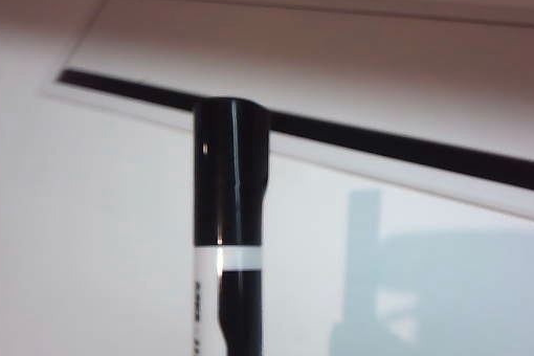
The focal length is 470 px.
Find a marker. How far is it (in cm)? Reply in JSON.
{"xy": [230, 125], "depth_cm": 9.6}
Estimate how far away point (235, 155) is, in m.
0.095
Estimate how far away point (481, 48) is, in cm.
25.9
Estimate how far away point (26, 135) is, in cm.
37.3
